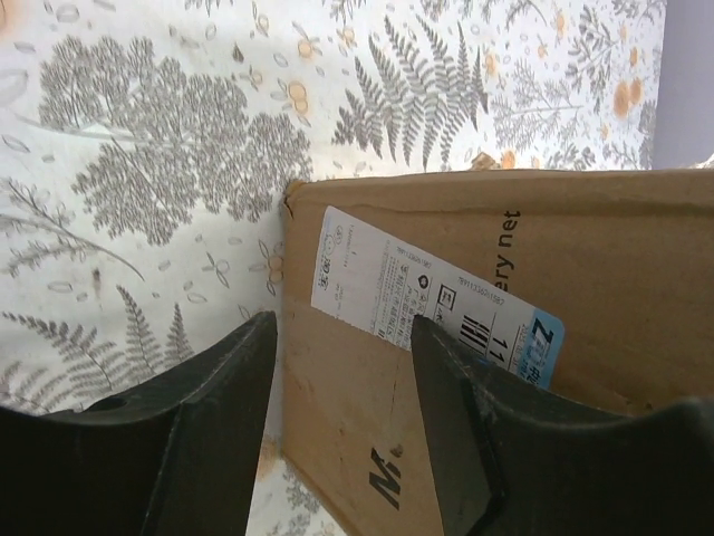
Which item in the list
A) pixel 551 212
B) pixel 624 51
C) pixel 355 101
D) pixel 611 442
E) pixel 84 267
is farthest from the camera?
pixel 624 51

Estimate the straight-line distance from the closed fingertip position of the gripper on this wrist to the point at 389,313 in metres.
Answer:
0.03

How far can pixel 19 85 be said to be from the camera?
0.17m

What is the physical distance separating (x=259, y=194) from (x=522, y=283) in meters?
0.16

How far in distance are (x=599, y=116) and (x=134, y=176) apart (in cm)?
47.2

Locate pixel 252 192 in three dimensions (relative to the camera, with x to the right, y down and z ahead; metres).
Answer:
(-0.051, -0.042, 0.234)

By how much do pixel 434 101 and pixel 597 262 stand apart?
0.779ft

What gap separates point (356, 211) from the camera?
0.19 metres

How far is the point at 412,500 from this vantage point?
161 mm

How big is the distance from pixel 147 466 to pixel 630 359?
9.9 centimetres

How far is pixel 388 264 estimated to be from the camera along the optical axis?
0.17m

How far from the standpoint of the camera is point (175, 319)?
8.59 inches

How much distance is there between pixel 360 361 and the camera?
7.38 inches

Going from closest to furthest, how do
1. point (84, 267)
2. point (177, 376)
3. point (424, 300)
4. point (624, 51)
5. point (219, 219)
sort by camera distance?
point (177, 376) < point (424, 300) < point (84, 267) < point (219, 219) < point (624, 51)

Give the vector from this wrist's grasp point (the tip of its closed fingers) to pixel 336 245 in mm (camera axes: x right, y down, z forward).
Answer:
(-4, -30, 51)

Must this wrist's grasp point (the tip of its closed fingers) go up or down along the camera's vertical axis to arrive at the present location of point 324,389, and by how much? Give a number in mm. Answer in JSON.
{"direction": "down", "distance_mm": 40}

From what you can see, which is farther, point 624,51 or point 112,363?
point 624,51

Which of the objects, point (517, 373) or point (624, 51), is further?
point (624, 51)

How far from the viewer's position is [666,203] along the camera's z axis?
9.0cm

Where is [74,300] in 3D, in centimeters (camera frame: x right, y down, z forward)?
(-12.0, 1.3, 19.0)

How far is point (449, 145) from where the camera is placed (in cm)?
32.5

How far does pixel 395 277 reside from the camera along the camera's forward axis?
0.17m

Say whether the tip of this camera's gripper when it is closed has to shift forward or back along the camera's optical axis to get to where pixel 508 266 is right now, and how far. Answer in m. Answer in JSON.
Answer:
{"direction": "back", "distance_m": 0.025}

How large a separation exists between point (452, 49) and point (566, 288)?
0.859ft

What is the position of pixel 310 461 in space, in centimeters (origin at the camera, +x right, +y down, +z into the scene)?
(-2.0, 10.2, 23.5)

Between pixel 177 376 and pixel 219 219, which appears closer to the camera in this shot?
pixel 177 376

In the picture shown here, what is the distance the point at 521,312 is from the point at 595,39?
0.45m
